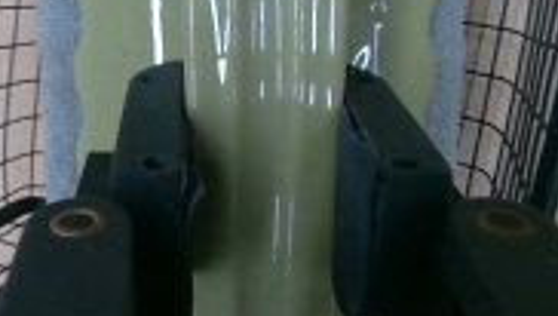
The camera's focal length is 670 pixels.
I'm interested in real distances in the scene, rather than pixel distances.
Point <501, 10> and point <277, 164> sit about 12 cm from each other.
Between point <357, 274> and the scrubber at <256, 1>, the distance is 4 cm.
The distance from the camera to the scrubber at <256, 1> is 9 cm.
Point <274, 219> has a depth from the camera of 9 cm.
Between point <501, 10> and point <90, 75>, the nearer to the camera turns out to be point <90, 75>.
